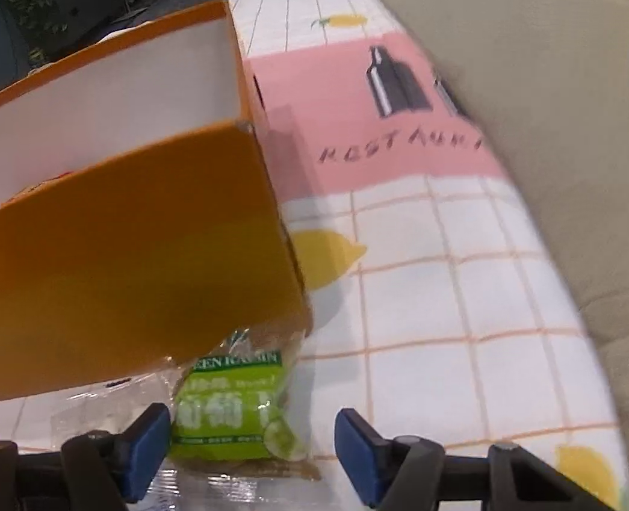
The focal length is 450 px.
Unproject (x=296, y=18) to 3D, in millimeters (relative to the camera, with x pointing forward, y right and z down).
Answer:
(596, -16, -347)

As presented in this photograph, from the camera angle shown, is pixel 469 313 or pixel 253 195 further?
pixel 469 313

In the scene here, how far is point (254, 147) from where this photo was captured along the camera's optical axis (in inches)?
5.51

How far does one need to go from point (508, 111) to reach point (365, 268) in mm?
225

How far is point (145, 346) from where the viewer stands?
0.645 feet

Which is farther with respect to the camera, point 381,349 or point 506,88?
point 506,88

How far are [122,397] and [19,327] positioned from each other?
0.209 ft

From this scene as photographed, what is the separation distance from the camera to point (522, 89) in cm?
37.0

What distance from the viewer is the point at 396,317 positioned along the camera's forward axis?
213 millimetres

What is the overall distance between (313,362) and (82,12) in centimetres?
344.2

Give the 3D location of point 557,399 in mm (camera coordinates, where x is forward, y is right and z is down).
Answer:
(169, 107, 58)

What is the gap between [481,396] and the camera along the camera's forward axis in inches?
6.96

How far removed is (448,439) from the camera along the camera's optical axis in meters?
0.17

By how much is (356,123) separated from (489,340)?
0.21 metres

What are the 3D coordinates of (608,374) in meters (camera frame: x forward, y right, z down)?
(0.190, 0.153, 0.054)

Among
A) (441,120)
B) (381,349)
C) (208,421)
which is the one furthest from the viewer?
(441,120)

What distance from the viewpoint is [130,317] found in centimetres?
18.0

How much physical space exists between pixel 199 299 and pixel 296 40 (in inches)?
17.61

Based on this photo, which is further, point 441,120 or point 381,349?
point 441,120

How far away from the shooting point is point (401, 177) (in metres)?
0.28

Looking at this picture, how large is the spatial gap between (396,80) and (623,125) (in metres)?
0.21

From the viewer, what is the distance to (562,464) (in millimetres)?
149

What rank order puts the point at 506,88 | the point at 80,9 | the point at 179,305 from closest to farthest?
the point at 179,305 → the point at 506,88 → the point at 80,9
